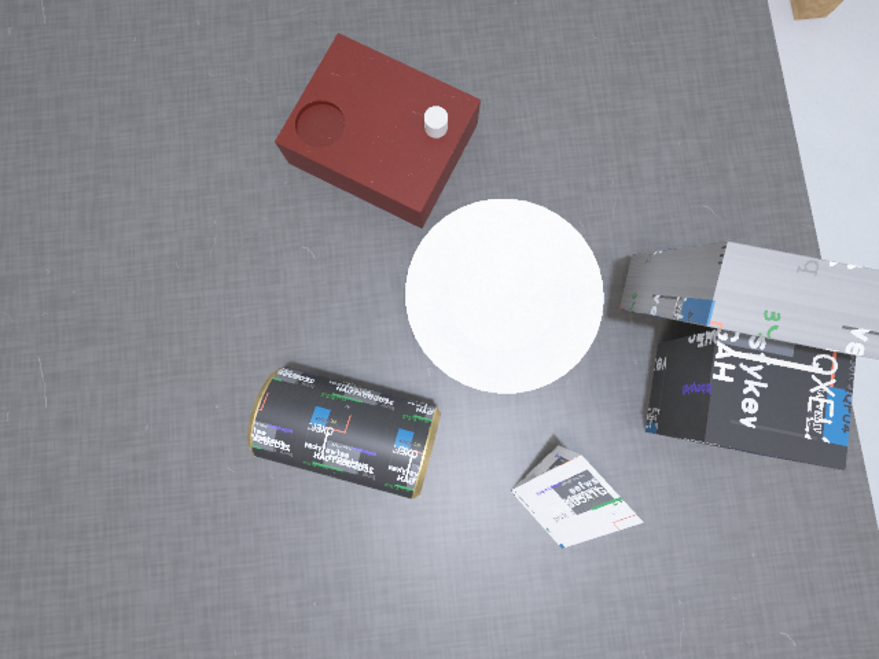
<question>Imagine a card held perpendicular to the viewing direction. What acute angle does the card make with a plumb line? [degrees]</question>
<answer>82</answer>
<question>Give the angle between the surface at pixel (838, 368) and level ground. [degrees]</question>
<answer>0</answer>
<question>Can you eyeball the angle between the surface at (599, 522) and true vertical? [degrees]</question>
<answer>38</answer>
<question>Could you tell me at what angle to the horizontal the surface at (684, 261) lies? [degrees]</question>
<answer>90</answer>
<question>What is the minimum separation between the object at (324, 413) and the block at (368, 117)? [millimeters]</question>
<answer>136</answer>
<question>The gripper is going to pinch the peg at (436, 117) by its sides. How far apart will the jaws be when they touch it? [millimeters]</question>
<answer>18</answer>
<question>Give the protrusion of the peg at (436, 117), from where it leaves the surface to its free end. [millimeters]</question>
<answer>14</answer>
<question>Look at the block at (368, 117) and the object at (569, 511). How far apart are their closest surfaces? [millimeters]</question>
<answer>204</answer>
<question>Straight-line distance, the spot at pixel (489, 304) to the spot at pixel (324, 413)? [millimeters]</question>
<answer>155</answer>
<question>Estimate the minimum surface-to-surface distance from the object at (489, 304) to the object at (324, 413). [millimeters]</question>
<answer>26</answer>
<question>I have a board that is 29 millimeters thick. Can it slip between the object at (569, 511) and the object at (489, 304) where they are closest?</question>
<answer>Yes.</answer>
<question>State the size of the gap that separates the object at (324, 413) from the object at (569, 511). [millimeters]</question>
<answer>67</answer>
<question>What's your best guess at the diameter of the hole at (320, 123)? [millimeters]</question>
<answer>38</answer>
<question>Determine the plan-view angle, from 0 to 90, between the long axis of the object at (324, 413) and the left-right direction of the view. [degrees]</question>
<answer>15</answer>
